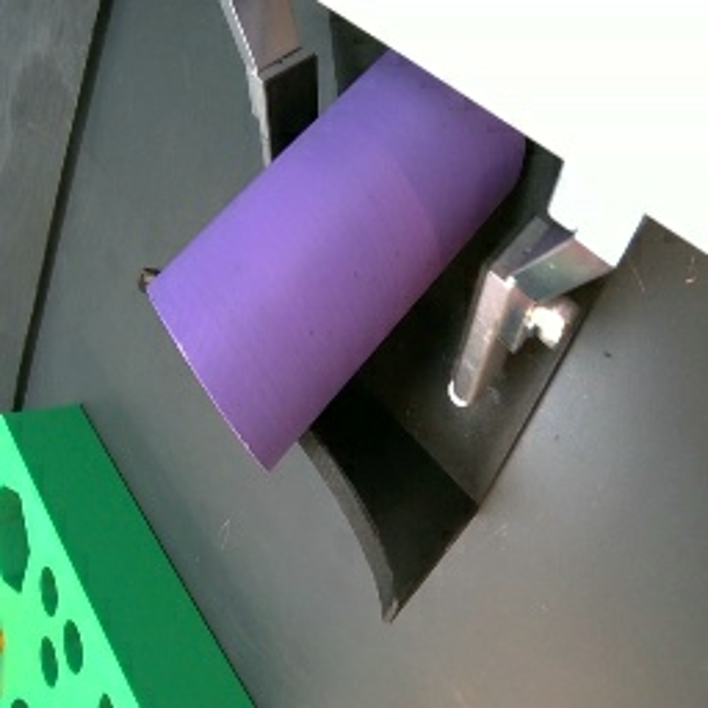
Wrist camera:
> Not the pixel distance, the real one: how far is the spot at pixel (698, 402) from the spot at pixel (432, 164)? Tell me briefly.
My estimate is 3.9 inches.
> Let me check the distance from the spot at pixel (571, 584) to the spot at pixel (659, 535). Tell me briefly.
1.2 inches or so.
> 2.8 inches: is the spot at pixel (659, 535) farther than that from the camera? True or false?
true
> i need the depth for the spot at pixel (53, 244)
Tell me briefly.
Estimated at 13.2 inches.
